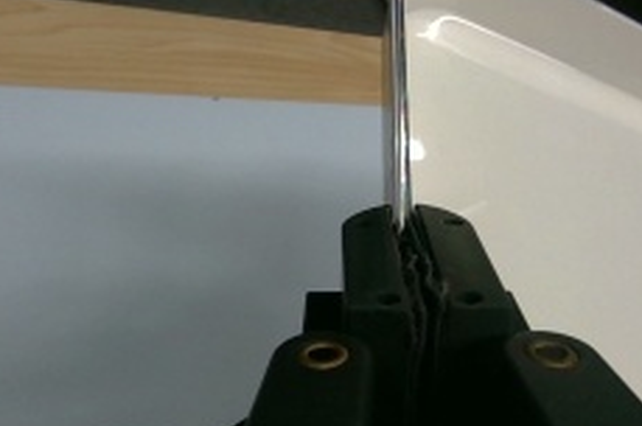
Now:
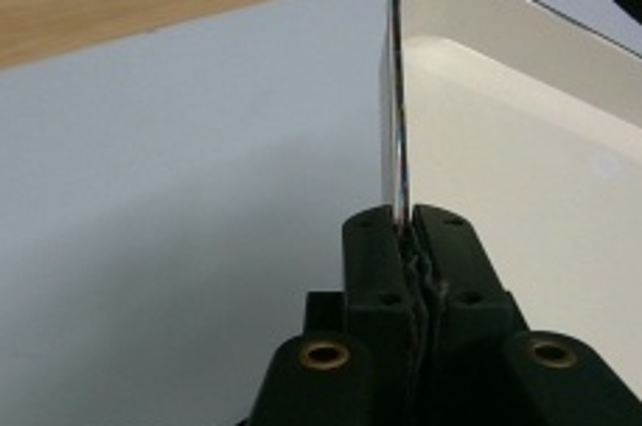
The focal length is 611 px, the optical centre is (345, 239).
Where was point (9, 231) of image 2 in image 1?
hidden
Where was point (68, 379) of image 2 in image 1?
hidden
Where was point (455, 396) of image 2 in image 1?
on the gripper
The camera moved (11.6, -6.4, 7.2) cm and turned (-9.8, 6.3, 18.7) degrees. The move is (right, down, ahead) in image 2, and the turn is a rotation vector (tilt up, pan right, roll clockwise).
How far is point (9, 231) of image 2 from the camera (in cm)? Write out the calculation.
Match in image 1: hidden, so can't triangulate
Depth ~ 26.2 cm
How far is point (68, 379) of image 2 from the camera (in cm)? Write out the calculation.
Match in image 1: hidden, so can't triangulate
Depth ~ 23.7 cm
